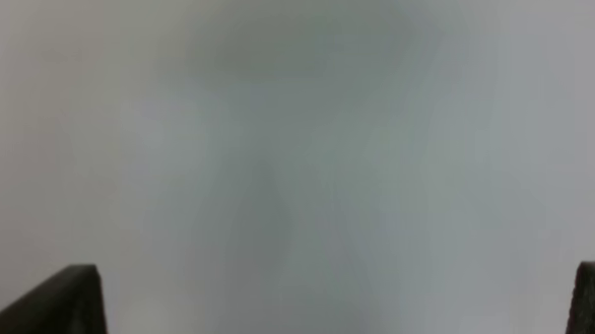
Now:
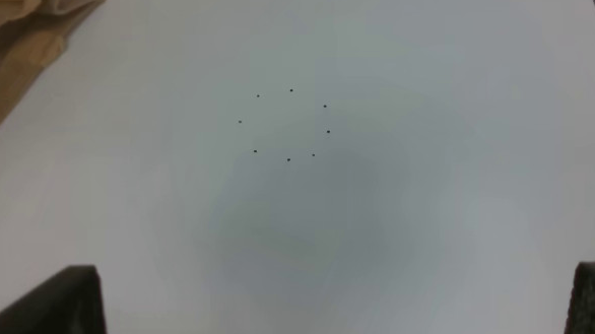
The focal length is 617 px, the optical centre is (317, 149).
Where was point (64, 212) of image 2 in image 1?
[26, 57]
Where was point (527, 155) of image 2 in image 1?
out of view
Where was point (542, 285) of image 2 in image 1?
[571, 143]
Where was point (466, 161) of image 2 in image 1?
out of view
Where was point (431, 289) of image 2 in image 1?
[445, 149]
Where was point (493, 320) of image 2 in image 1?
[513, 182]
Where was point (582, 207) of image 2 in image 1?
out of view
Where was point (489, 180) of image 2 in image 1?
[521, 16]
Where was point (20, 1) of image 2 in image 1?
out of view
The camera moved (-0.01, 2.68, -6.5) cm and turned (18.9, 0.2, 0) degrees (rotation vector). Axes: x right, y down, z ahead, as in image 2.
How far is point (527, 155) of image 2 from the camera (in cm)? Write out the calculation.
Match in image 1: out of view, so can't triangulate
Depth by eye ≈ 51.2 cm
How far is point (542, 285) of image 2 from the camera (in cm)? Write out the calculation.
Match in image 1: (571, 143)
Lens distortion: small
With the camera's turn undone = (571, 143) rotated by (-18.9, -0.2, 0) degrees = (582, 353)
Shift in y = 353 - 285 = 68 px
Pixels from centre = 353 - 149 = 204 px
Depth = (focal length · move down - pixels from centre · move ahead) / shift = (617 · 2.68 - 204 · (-6.5)) / 68 = (1653.56 - (-1326)) / 68 = 2979.56 / 68 = 43.8 cm
